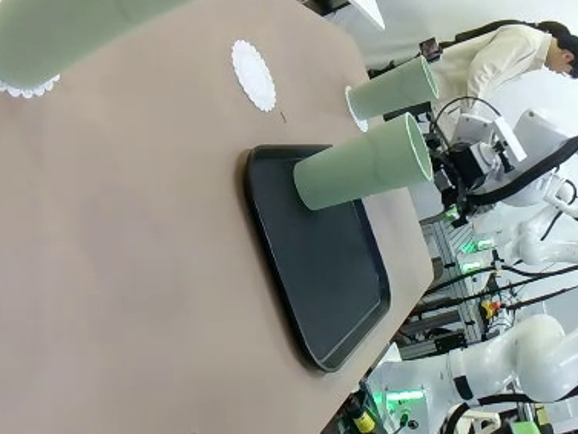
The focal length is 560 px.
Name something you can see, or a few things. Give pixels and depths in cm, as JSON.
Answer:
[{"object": "distant tray", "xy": [324, 269], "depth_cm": 72.3}]

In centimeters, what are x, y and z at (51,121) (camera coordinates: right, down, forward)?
(-16.4, -6.6, 35.7)

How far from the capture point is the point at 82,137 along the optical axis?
382mm

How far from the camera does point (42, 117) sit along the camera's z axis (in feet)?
1.15

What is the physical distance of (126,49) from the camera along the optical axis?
1.547ft

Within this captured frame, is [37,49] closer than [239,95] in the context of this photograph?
Yes

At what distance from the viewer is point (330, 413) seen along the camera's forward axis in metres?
0.58

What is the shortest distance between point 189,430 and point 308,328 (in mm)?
262

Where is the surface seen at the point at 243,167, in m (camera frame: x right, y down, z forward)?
(-0.051, -0.054, 0.611)

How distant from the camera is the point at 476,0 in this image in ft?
10.48

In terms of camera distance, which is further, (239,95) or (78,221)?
(239,95)

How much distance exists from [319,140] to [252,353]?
0.48 meters

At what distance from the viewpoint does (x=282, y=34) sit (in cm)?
90.3

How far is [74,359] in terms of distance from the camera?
0.31 m

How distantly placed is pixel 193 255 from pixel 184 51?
0.24 metres

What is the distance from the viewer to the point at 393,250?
102.9 centimetres

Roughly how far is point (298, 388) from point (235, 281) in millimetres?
133

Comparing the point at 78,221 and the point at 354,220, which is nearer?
the point at 78,221
